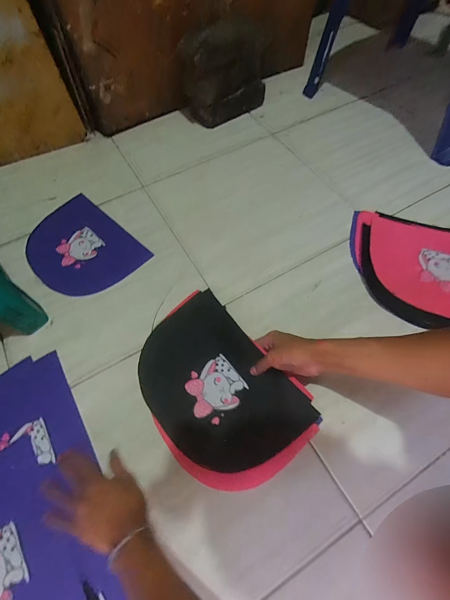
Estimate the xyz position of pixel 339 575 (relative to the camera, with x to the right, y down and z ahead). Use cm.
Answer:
(15.3, 36.8, 39.5)

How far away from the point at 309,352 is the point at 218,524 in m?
0.289

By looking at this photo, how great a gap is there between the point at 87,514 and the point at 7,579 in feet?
0.542

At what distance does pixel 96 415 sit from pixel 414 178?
0.898 meters

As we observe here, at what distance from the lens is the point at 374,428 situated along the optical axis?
1.582 feet

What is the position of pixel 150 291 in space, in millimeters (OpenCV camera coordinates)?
(-151, -17, 599)

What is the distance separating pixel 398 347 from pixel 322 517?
0.906 feet

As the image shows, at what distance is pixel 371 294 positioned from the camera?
0.584m

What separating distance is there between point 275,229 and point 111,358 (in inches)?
17.25

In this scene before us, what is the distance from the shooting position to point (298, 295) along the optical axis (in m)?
0.593

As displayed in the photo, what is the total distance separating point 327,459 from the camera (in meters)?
0.466

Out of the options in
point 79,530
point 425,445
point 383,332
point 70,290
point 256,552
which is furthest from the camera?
point 70,290

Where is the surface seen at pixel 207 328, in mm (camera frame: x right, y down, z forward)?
(-33, 54, 565)

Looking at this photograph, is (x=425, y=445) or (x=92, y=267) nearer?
(x=425, y=445)

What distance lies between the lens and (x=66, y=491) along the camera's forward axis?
414 mm

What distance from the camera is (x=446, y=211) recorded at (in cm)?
69.9

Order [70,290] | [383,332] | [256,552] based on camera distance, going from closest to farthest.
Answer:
[256,552]
[383,332]
[70,290]

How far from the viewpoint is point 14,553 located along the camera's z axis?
42.0cm

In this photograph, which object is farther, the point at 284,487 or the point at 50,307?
the point at 50,307

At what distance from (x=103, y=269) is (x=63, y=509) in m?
0.437

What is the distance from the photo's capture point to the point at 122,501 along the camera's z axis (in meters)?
0.393

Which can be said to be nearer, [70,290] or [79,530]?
[79,530]

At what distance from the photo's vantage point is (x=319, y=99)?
99.6 centimetres
